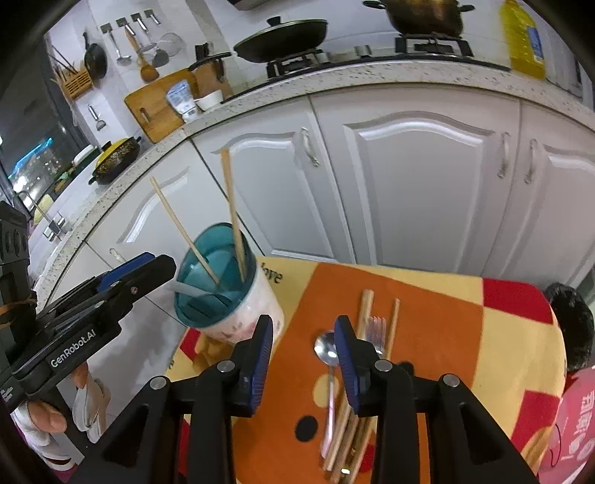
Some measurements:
**Question:** Distance of the point at <254, 286> from the lens (mm)?
**Answer:** 234

**Question:** I want the one farther from the camera, the point at <394, 266> or the point at <225, 159>.
**Answer:** point at <394, 266>

**Question:** What's the range from the camera to the point at <177, 299> (mm)?
**Answer:** 255

**Question:** At what distance from the camera does the point at <200, 209> appear (mm)?
**Answer:** 730

**Question:** Estimate, in the real 3D scene, the distance from the point at <177, 299> to the point at <370, 217>. I need it in mm.
**Answer:** 531

